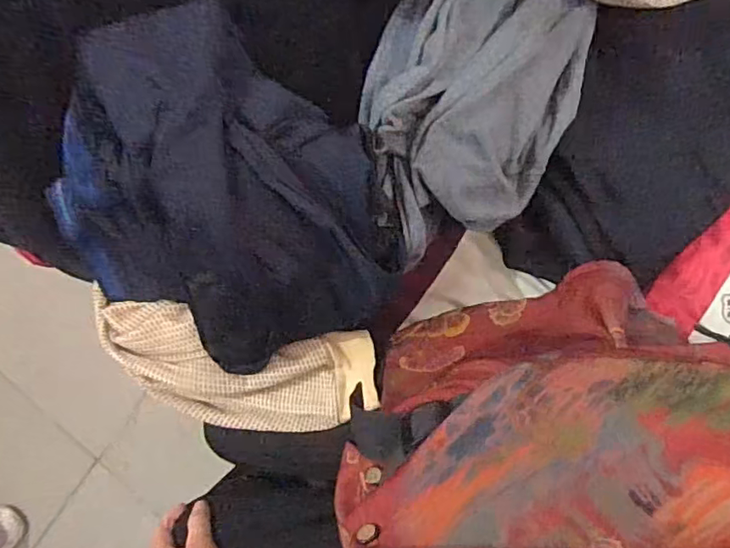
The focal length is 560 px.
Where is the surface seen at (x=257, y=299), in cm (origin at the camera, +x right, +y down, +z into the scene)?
(-8.9, 2.5, 50.6)

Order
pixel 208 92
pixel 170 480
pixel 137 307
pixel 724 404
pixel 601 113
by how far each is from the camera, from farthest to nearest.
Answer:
pixel 170 480 > pixel 137 307 > pixel 601 113 > pixel 208 92 > pixel 724 404

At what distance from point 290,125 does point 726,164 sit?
0.38 meters

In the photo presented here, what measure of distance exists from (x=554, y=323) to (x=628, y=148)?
0.591 ft

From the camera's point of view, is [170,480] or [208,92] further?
[170,480]

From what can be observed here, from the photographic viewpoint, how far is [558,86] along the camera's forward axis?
47.3 cm

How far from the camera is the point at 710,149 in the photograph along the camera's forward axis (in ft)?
1.57

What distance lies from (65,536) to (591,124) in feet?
4.62

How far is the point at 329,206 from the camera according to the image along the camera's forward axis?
1.505ft

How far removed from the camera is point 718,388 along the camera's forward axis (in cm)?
21.0

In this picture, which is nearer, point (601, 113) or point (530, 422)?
point (530, 422)

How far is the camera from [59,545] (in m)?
1.33

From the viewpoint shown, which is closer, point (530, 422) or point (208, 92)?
point (530, 422)

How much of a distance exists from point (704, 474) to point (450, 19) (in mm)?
385

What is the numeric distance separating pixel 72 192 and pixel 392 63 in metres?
0.29

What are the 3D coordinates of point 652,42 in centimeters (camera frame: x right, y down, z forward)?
(25.0, -19.9, 47.5)

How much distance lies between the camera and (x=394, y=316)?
0.57 m

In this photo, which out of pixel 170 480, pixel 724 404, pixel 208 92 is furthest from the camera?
pixel 170 480

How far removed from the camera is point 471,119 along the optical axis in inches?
17.51

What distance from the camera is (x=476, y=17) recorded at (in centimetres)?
45.9

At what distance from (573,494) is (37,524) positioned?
1450 mm

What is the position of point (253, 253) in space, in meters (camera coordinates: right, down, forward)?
(-0.086, -0.014, 0.476)

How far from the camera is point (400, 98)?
449mm
